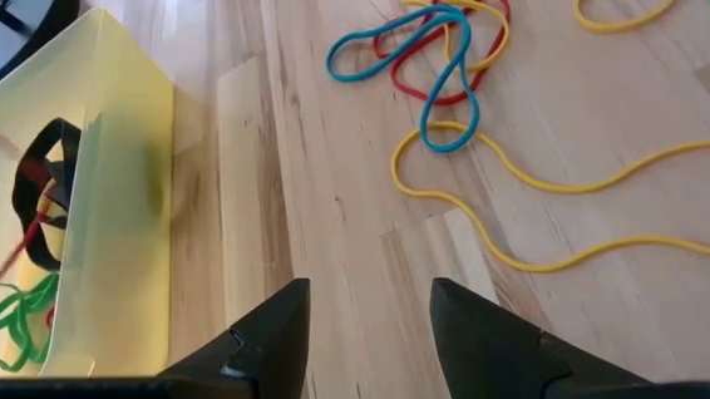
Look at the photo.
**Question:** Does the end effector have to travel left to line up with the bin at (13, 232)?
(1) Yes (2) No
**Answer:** (1)

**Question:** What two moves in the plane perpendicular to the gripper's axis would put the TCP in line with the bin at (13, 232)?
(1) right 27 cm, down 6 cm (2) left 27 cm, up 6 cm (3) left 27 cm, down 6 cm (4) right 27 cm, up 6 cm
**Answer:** (3)

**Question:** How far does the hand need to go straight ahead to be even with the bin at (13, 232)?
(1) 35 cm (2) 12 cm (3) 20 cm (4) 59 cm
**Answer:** (3)

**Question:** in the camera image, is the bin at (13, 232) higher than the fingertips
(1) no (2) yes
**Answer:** (2)

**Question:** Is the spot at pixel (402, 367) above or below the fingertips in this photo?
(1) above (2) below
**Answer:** (2)

